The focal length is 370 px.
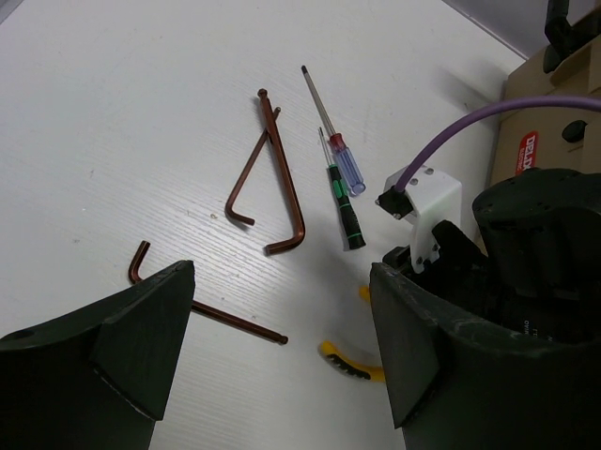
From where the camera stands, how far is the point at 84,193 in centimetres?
32.7

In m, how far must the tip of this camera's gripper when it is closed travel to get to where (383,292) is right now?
0.044

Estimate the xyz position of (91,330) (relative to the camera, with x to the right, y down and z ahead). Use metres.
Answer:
(-0.044, 0.022, 0.079)

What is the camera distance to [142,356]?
10.1 cm

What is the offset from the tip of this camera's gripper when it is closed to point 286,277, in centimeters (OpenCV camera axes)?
(-0.1, 3.3, 22.3)

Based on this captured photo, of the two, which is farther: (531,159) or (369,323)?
(531,159)

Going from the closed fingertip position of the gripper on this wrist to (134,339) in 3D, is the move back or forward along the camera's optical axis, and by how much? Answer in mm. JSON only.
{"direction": "back", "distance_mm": 52}

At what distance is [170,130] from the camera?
1.211 feet

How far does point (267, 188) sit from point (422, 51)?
33.4cm

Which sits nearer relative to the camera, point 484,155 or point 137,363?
point 137,363

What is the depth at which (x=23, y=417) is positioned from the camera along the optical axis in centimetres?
6.1

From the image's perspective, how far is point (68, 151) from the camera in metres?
0.332

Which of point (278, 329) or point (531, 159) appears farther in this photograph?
point (531, 159)

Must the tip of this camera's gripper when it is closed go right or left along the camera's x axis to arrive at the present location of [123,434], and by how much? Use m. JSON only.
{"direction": "left", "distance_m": 0.037}

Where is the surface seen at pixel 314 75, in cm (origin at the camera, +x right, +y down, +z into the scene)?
(2.5, -18.7, 44.9)

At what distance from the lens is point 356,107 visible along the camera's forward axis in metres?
0.459

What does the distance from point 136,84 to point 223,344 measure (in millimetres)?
270

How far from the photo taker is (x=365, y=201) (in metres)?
0.429

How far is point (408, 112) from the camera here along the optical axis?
1.603ft

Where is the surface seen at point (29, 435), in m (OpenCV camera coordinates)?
(-0.046, 0.036, 0.064)

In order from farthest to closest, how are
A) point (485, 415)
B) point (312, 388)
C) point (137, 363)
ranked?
point (312, 388)
point (137, 363)
point (485, 415)

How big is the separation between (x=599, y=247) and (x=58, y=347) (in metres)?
0.218

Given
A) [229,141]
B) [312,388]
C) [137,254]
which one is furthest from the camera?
[229,141]

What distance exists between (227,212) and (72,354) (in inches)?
11.70

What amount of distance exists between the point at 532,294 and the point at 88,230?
1.109 feet

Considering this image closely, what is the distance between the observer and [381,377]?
36.9 centimetres
